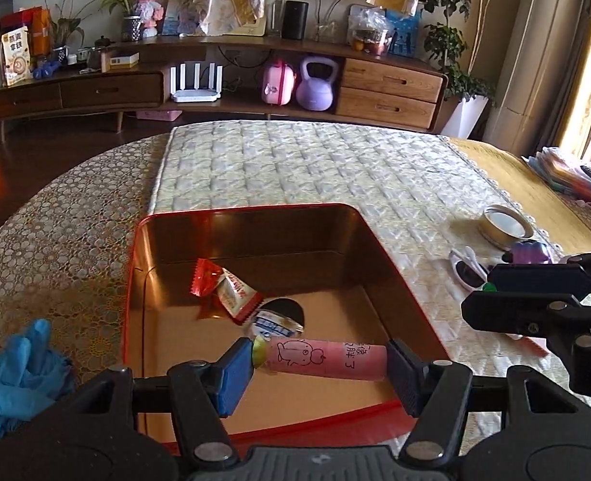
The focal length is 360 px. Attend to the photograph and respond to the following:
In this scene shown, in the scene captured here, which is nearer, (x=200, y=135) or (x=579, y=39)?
(x=200, y=135)

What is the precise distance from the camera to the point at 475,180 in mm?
539

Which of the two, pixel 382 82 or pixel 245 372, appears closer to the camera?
pixel 245 372

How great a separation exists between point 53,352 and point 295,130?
47.9cm

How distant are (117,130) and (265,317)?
5.820ft

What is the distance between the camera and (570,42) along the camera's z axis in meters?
1.242

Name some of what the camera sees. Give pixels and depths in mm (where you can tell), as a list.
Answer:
- red-and-white candy wrapper (227, 289): 267 mm
- pink tube (325, 358): 143 mm
- small clear bottle (270, 324)
- red tin box (371, 275): 285 mm

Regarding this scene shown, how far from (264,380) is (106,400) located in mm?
170

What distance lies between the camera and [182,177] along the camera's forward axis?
1.414ft

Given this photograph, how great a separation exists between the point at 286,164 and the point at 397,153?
20.1cm

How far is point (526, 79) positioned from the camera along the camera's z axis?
57.85 inches

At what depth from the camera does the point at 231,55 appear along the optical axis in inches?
68.79

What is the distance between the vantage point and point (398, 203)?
1.456 ft

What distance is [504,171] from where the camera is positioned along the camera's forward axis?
607mm

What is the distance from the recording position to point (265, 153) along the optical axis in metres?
0.502

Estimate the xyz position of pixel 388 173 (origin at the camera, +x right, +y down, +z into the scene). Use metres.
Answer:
(0.134, -0.098, 0.507)

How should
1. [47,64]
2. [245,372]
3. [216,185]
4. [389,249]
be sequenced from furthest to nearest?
[47,64], [216,185], [389,249], [245,372]

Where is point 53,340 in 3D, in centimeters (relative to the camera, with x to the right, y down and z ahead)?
(-19.7, 7.6, 23.5)
